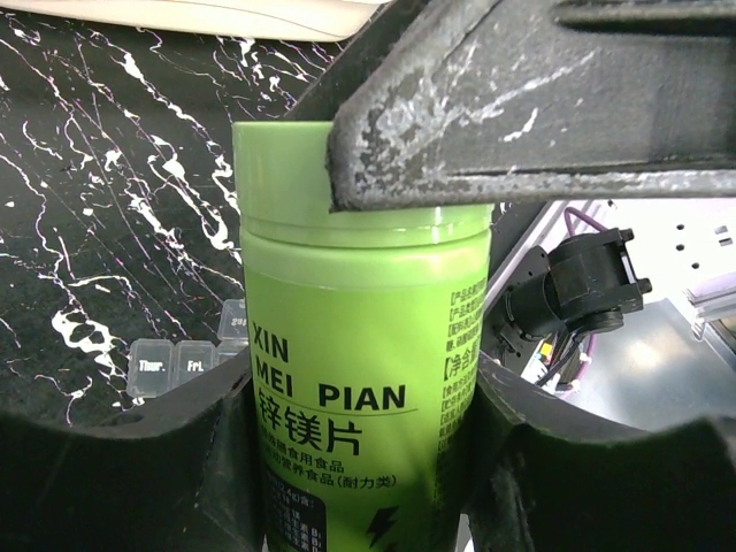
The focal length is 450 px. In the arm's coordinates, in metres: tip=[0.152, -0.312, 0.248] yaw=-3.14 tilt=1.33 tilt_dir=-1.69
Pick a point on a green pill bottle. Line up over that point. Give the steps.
Green pill bottle: pixel (361, 345)
Going straight down, the gripper lands at: (363, 338)
Error right in the picture ≈ -0.031 m
Error up in the picture ≈ -0.024 m
Picture right, in the arm's axes = (cos(yaw), sin(yaw)) = (cos(-3.14), sin(-3.14)) = (-1.000, -0.002)
Picture up, in the arm's axes = (-sin(yaw), cos(yaw)) = (0.002, -1.000)
Move = error right × picture right + error up × picture up = -0.031 × (-1.000, -0.002) + (-0.024) × (0.002, -1.000) = (0.031, 0.024) m
New position = tip + move = (0.152, -0.312) + (0.031, 0.024) = (0.183, -0.288) m
Distance to move = √(0.031² + 0.024²) = 0.039 m
Already lined up (within 0.02 m)? 0.039 ≥ 0.02, so no
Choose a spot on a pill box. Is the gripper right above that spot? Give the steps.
Pill box: pixel (190, 361)
Going straight down, the gripper lands at: (363, 338)
Error right in the picture ≈ -0.037 m
Error up in the picture ≈ 0.036 m (as if seen from straight overhead; perspective puts the point's pixel below the landing spot)
Picture right, in the arm's axes = (cos(yaw), sin(yaw)) = (cos(-3.14), sin(-3.14)) = (-1.000, -0.002)
Picture up, in the arm's axes = (-sin(yaw), cos(yaw)) = (0.002, -1.000)
Move = error right × picture right + error up × picture up = -0.037 × (-1.000, -0.002) + 0.036 × (0.002, -1.000) = (0.037, -0.036) m
New position = tip + move = (0.152, -0.312) + (0.037, -0.036) = (0.189, -0.348) m
Distance to move = √(0.037² + (-0.036)²) = 0.052 m
Lined up (within 0.02 m)? 0.052 ≥ 0.02, so no
